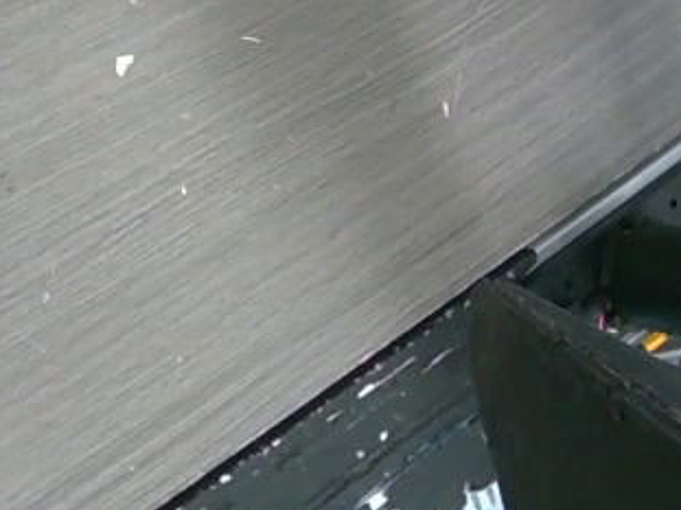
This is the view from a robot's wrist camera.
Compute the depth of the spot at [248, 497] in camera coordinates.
About 46.8 cm.
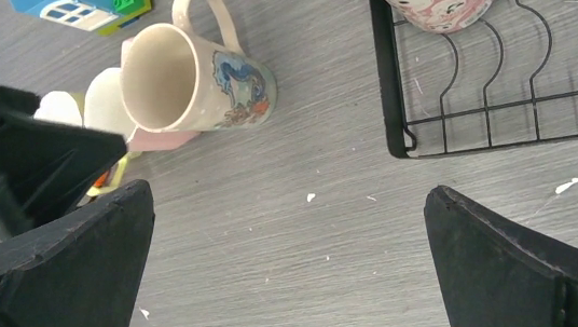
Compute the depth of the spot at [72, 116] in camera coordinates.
About 49.2 cm.
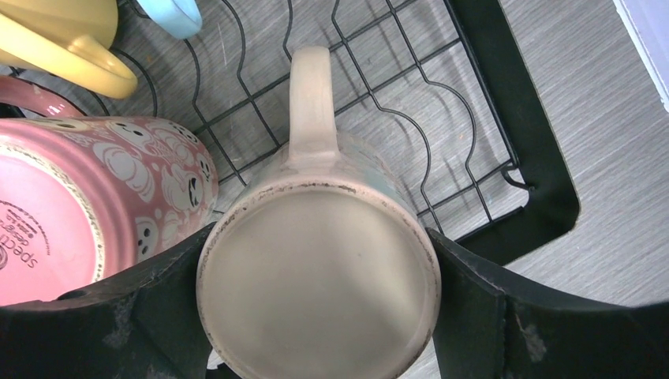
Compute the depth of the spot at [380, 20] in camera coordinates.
About 23.5 cm.
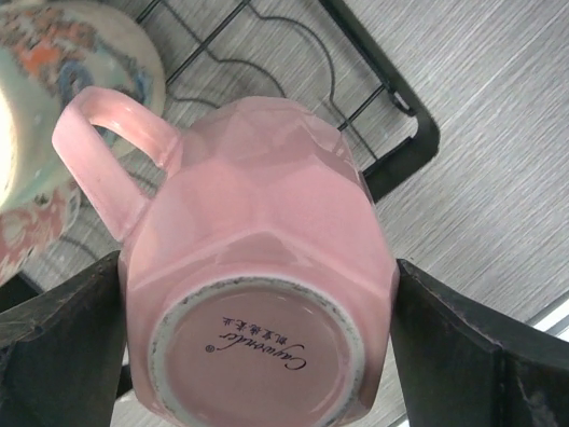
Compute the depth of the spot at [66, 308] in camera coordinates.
About 9.6 cm.
